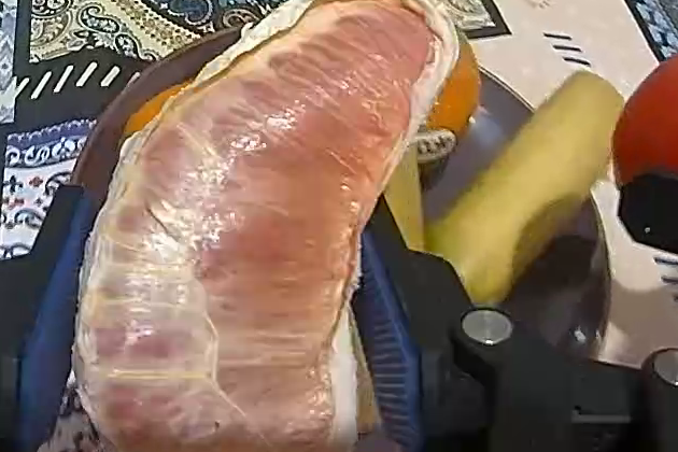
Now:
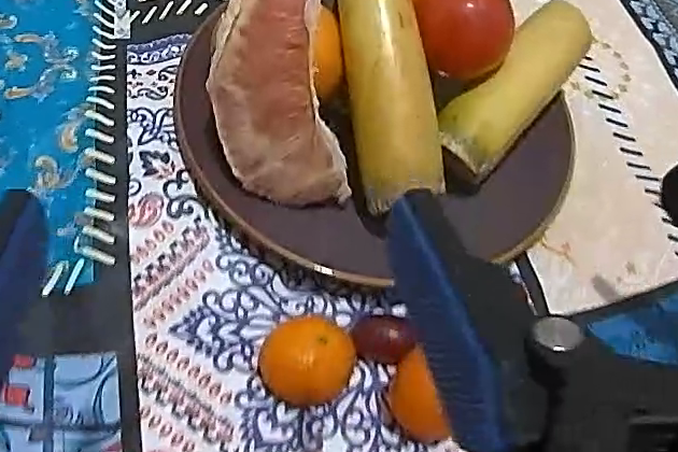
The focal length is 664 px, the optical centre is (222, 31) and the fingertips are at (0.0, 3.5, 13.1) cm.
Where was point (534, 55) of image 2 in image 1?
[554, 146]
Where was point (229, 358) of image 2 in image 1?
out of view
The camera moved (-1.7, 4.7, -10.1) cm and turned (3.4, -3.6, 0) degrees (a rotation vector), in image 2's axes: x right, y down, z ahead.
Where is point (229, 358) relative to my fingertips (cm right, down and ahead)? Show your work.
Same point in image 1: out of view, so can't triangulate
Estimated depth ≈ 22.3 cm
Right of the camera ≈ 0.3 cm
Down from the camera ≈ 12.0 cm
Offset = (right, down, depth) − fingertips = (0.3, 12.0, 22.3) − (0.0, 3.5, 13.1) = (0.3, 8.5, 9.2) cm
Between the fingers? no
